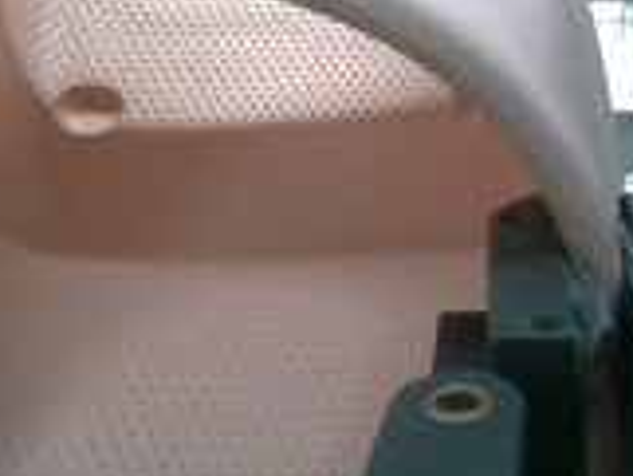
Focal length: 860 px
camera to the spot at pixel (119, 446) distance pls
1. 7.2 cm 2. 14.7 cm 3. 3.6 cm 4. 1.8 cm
2
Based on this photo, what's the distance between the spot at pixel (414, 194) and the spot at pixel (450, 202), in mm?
8 mm.
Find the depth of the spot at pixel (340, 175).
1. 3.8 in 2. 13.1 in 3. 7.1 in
3
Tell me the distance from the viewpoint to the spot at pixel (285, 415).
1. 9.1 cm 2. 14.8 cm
2
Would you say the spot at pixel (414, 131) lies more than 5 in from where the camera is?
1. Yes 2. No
1
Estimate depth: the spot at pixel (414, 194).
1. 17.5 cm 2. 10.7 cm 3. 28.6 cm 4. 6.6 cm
1
